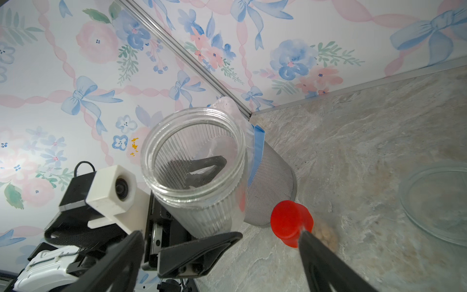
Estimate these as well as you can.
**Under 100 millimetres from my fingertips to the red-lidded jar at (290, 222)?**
No

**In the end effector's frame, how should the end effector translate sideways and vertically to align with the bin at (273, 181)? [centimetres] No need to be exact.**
To line the gripper up with the bin at (273, 181) in its own frame, it should move 12 centimetres right and 16 centimetres down.

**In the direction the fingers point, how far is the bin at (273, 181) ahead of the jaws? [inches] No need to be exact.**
Along the gripper's pointing direction, the bin at (273, 181) lies ahead of the fingertips by 10 inches.

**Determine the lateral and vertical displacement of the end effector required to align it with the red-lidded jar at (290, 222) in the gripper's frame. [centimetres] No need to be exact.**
The in-plane displacement from the gripper axis to the red-lidded jar at (290, 222) amounts to 12 centimetres right and 15 centimetres down.

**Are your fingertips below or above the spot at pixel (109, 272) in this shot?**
In the shot, the fingertips are above the spot at pixel (109, 272).

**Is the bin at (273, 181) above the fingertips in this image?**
Yes.

